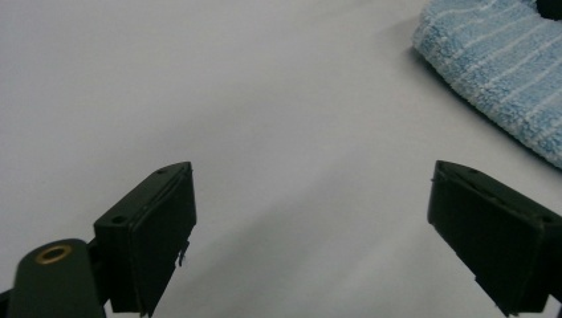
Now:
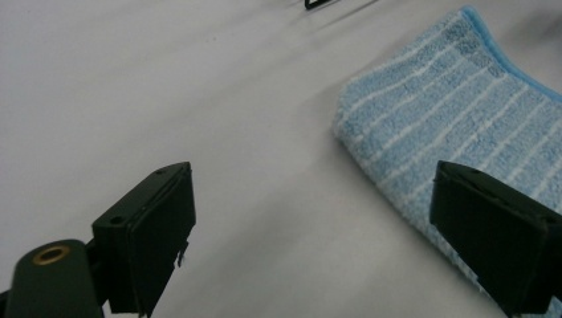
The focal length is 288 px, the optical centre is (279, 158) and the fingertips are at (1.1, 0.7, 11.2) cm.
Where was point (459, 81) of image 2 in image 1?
[519, 16]
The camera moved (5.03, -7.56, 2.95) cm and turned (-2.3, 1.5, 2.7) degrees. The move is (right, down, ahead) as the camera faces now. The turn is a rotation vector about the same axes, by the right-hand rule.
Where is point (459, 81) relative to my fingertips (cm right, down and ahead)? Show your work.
Match in image 1: (519, 16)
Lens distortion: small
Without the rotation = (519, 16) rotated by (2.3, -1.5, -2.7) degrees = (504, -7)
Disparity in y = -7 - 81 = -88 px
Pixels from centre = -7 - 158 = -165 px
Depth = (focal length * move down - pixels from centre * move ahead) / disparity = (288 * (-7.56) - (-165) * 2.95) / (-88) = (-2177.28 - (-486.75)) / (-88) = -1690.53 / (-88) = 19.2 cm
Right of the camera = (x - centre x) * depth / focal length = (459 - 279) * 19.2 / 288 = 12.0 cm
Down from the camera = (y - centre y) * depth / focal length = (81 - 158) * 19.2 / 288 = -5.1 cm
Offset = (right, down, depth) - fingertips = (12.0, -5.1, 19.2) - (1.1, 0.7, 11.2) = (10.9, -5.8, 8.0) cm
If I closed now, would that point be between the fingertips? no
